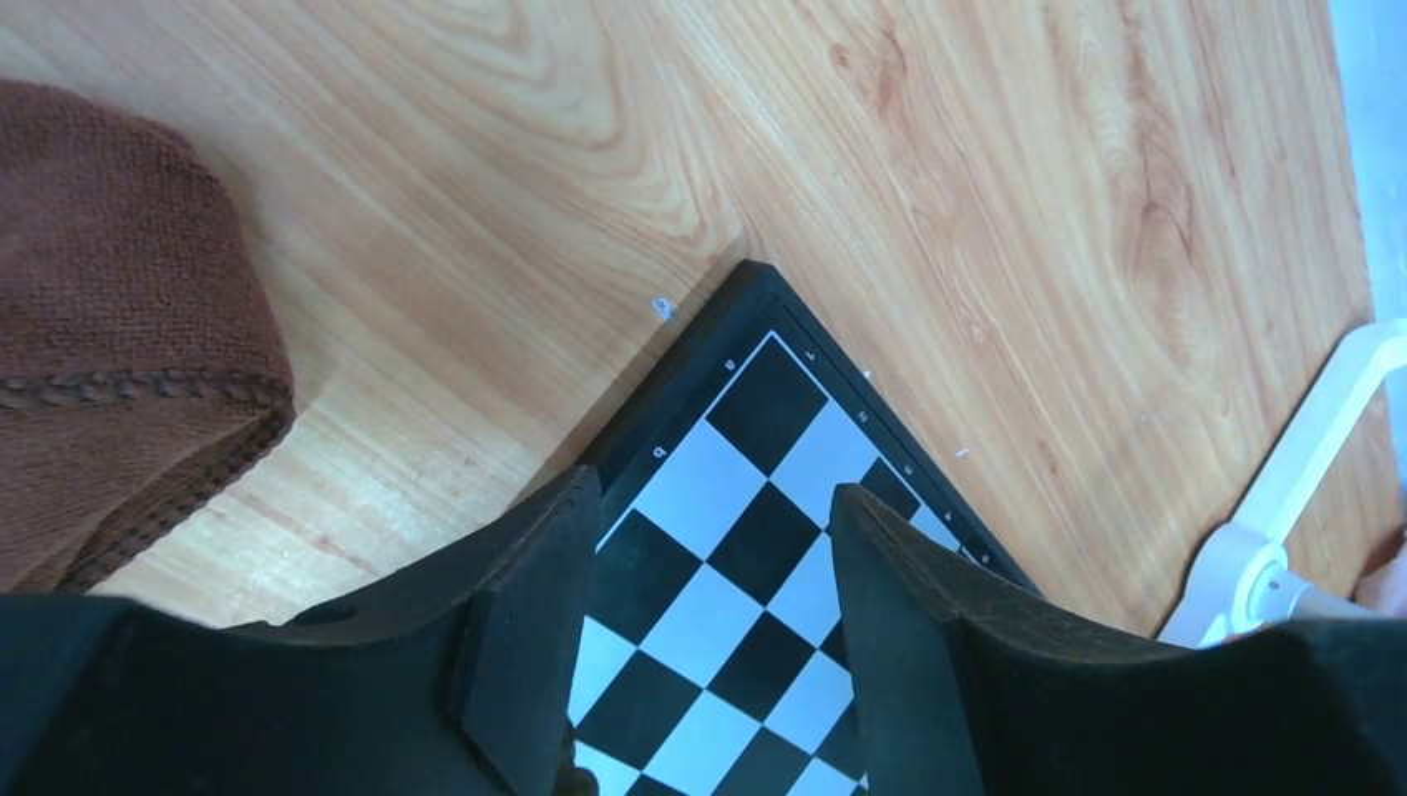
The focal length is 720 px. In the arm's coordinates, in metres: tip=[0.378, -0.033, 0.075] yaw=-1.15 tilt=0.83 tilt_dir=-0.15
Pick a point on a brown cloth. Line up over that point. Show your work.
Brown cloth: pixel (143, 357)
Where the gripper would land: (609, 434)
Offset right in the picture ~ -0.096 m
Offset up in the picture ~ 0.030 m
Picture right, in the arm's axes = (cos(yaw), sin(yaw)) = (cos(-1.15), sin(-1.15)) = (0.408, -0.913)
Picture up, in the arm's axes = (-sin(yaw), cos(yaw)) = (0.913, 0.408)
Move = offset right * picture right + offset up * picture up = -0.096 * (0.408, -0.913) + 0.030 * (0.913, 0.408) = (-0.012, 0.100) m
Goal = tip + move = (0.378, -0.033) + (-0.012, 0.100) = (0.366, 0.067) m
Length of the move = sqrt((-0.012)**2 + 0.100**2) = 0.101 m
Already lined up (within 0.02 m)? 0.101 >= 0.02, so no
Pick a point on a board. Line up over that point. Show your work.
Board: pixel (710, 708)
Where the gripper would land: (609, 434)
Offset right in the picture ~ 0.031 m
Offset up in the picture ~ -0.094 m
Picture right, in the arm's axes = (cos(yaw), sin(yaw)) = (cos(-1.15), sin(-1.15)) = (0.408, -0.913)
Picture up, in the arm's axes = (-sin(yaw), cos(yaw)) = (0.913, 0.408)
Move = offset right * picture right + offset up * picture up = 0.031 * (0.408, -0.913) + (-0.094) * (0.913, 0.408) = (-0.073, -0.067) m
Goal = tip + move = (0.378, -0.033) + (-0.073, -0.067) = (0.305, -0.100) m
Length of the move = sqrt((-0.073)**2 + (-0.067)**2) = 0.099 m
Already lined up (within 0.02 m)? 0.099 >= 0.02, so no
